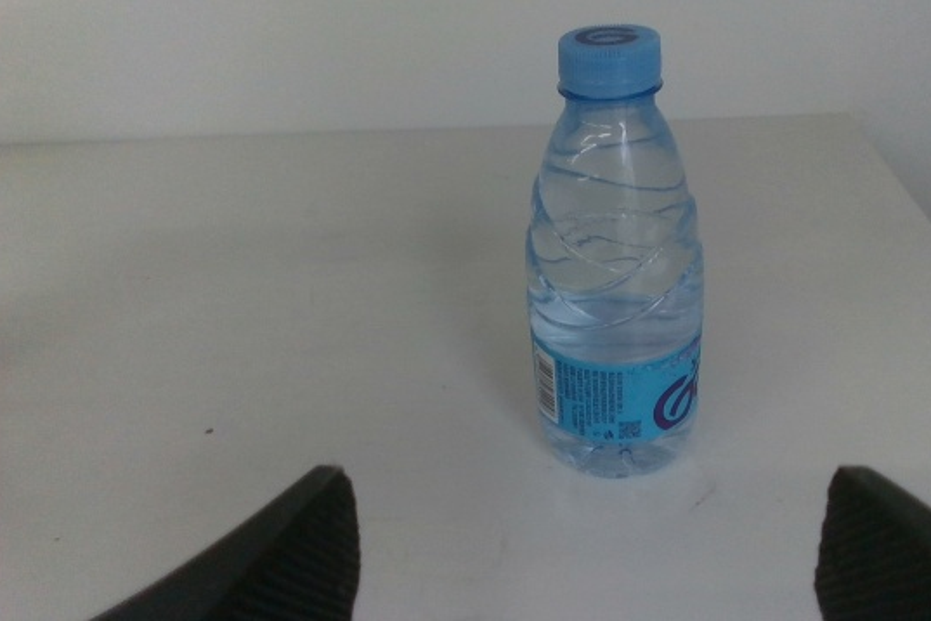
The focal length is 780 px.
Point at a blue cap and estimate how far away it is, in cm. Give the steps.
Pixel: (609, 54)
Edges: (559, 61), (659, 61)
Apparent span = 659 − 559 = 100 px
True span ≈ 2.9 cm
Distance from the camera = focal length × true span ÷ apparent span = 780 × 2.9 ÷ 100 = 22.6 cm
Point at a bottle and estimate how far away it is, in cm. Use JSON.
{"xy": [612, 241], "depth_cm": 25.1}
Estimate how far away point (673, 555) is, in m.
0.277
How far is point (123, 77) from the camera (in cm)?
60.1
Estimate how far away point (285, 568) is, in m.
0.092
